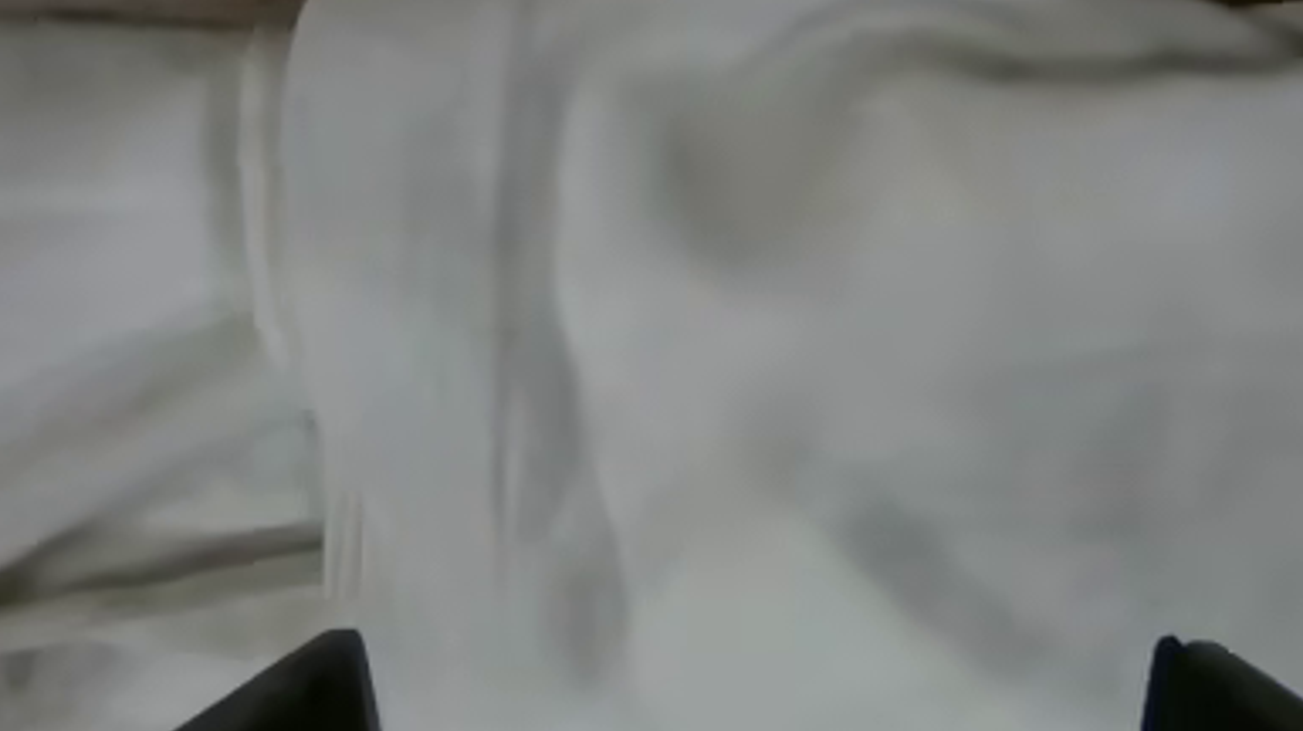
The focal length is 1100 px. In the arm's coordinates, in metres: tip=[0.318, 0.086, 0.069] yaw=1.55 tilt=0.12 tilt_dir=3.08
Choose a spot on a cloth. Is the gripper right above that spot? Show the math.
Cloth: pixel (905, 316)
Spot straight below the gripper: (785, 379)
Error right in the image ≈ 0.017 m
Error up in the image ≈ 0.009 m
Image right, in the arm's axes = (cos(yaw), sin(yaw)) = (cos(1.55), sin(1.55)) = (0.021, 1.000)
Image up, in the arm's axes = (-sin(yaw), cos(yaw)) = (-1.000, 0.021)
Move = error right · image right + error up · image up = 0.017 · (0.021, 1.000) + 0.009 · (-1.000, 0.021) = (-0.009, 0.017) m
Goal = tip + move = (0.318, 0.086) + (-0.009, 0.017) = (0.309, 0.103) m
Distance to move = √((-0.009)² + 0.017²) = 0.019 m
Lined up (within 0.02 m)? 0.019 < 0.02, so yes
